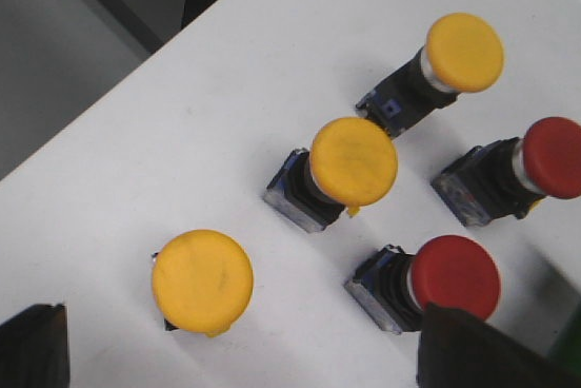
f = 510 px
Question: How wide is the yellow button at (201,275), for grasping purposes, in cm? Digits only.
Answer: 3.6

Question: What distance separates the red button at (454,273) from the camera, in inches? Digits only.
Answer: 8.2

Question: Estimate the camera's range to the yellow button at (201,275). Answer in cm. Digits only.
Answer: 18.8

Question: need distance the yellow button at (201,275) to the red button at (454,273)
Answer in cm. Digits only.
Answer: 10.2

